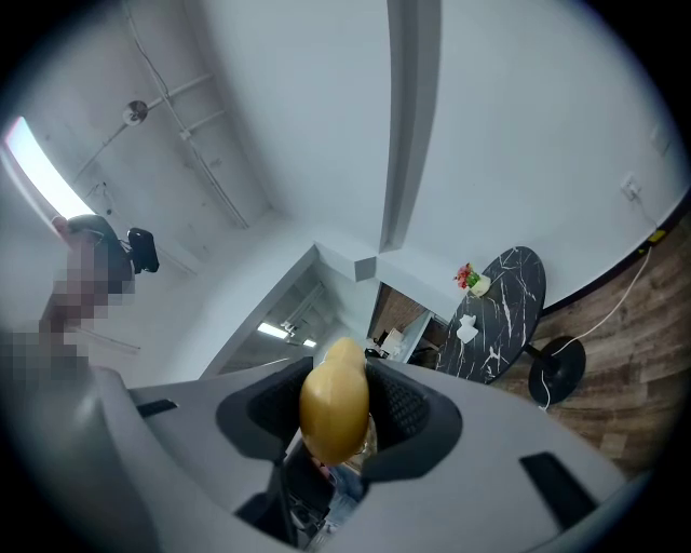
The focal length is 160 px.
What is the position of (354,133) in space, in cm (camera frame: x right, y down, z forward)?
(5.4, -72.9, 66.1)

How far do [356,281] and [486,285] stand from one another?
3.869 feet

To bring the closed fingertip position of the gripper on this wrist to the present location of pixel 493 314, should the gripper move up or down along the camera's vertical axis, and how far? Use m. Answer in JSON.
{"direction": "down", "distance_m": 0.106}

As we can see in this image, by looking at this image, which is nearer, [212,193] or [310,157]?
[310,157]

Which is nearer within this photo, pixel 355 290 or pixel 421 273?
pixel 421 273

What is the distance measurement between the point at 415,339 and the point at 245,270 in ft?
6.66

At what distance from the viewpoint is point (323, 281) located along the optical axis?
3458 mm

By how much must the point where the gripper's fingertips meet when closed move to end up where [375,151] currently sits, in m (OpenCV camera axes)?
(0.163, -0.687, 0.583)

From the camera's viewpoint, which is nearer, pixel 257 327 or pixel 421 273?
pixel 421 273

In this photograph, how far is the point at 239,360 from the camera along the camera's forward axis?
10.092 feet

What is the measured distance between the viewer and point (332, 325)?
5.60 meters

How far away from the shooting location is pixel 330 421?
0.07m

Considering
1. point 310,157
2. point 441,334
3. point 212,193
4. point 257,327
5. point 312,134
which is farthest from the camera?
point 257,327

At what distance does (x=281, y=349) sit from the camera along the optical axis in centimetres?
451.0

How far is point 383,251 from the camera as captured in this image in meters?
1.39

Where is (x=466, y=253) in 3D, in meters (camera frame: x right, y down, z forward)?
(0.838, -0.171, 0.954)

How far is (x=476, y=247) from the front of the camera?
873mm

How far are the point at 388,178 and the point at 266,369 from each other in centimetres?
97.2

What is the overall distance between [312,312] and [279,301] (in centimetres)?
152.8

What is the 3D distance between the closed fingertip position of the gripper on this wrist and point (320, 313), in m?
5.03

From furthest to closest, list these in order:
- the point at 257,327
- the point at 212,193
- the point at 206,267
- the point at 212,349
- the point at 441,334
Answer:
the point at 257,327 > the point at 441,334 > the point at 206,267 > the point at 212,193 > the point at 212,349

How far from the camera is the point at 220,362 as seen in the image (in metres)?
1.27

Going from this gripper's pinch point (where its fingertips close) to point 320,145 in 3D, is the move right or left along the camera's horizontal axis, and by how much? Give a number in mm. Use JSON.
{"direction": "left", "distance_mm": 138}

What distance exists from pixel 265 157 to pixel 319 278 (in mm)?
2552

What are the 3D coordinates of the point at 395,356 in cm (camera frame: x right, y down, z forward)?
(66.1, 100.4, 191.8)

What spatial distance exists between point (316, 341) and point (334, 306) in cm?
159.7

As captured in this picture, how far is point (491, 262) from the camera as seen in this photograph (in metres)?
0.82
